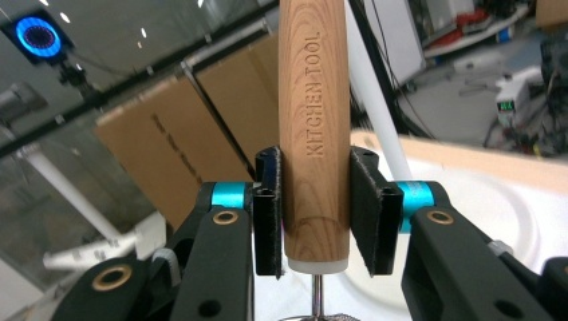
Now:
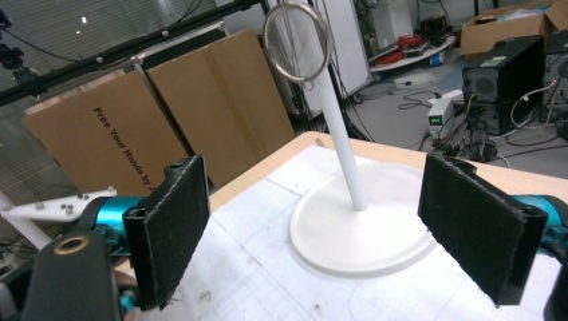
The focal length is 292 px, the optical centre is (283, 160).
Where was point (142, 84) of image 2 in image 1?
[192, 89]
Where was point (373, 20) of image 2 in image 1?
[425, 0]
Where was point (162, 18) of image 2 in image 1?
[210, 23]
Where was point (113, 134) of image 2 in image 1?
[168, 139]
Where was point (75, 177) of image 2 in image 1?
[138, 180]
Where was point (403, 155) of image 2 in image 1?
[471, 157]
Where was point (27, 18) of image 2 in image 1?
[95, 37]
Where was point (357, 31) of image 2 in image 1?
[407, 15]
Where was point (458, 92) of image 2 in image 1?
[535, 72]
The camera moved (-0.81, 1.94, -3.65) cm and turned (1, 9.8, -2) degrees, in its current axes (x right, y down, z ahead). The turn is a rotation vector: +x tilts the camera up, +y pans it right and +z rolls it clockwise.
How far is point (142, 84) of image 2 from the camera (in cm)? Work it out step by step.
In image 1: (192, 89)
Lens distortion: small
Corrected for the turn = (192, 89) rotated by (-1, -9.8, 2) degrees = (137, 85)
Shift in x = 137 - 142 = -5 px, too small to triangulate
Depth by eye ≈ 177.0 cm
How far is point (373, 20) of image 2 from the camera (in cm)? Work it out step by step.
In image 1: (425, 0)
Lens distortion: small
Corrected for the turn = (425, 0) rotated by (-1, -9.8, 2) degrees = (371, 20)
Shift in x = 371 - 373 = -2 px, too small to triangulate
Depth by eye ≈ 281.8 cm
